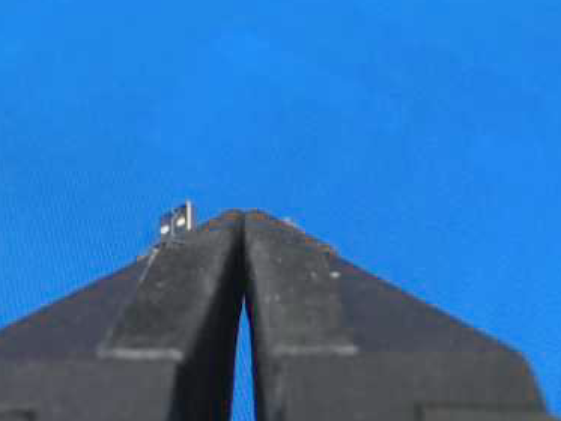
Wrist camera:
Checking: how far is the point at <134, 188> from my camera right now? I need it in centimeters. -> Estimated at 29.3 centimeters.
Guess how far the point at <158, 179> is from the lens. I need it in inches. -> It's about 11.7 inches away.
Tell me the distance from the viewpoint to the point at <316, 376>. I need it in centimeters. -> Somewhere near 7.7 centimeters.
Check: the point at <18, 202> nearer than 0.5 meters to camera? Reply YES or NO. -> YES
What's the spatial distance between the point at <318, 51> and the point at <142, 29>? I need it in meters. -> Just about 0.063 meters.
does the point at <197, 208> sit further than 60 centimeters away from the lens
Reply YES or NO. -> NO
